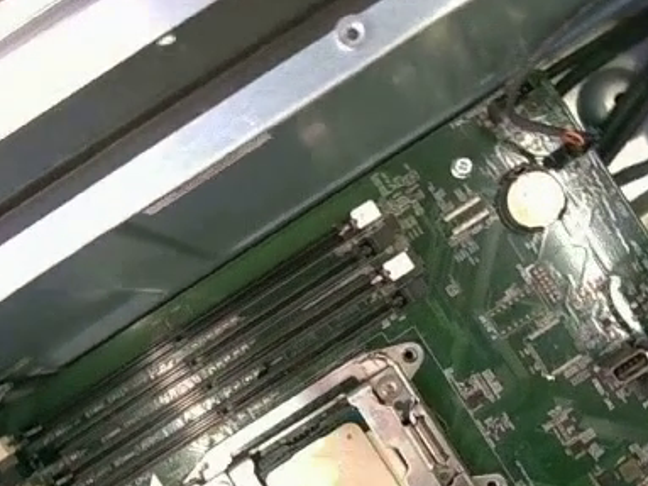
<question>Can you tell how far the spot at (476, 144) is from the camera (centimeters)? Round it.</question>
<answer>24 cm</answer>
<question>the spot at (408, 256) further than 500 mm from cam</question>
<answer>no</answer>
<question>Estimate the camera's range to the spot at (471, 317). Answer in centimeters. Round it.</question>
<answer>24 cm</answer>
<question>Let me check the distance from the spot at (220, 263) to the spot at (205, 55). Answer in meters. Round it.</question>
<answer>0.15 m</answer>
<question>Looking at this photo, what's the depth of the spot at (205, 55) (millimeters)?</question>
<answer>95 mm</answer>
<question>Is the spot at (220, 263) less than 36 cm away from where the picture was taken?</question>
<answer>yes</answer>
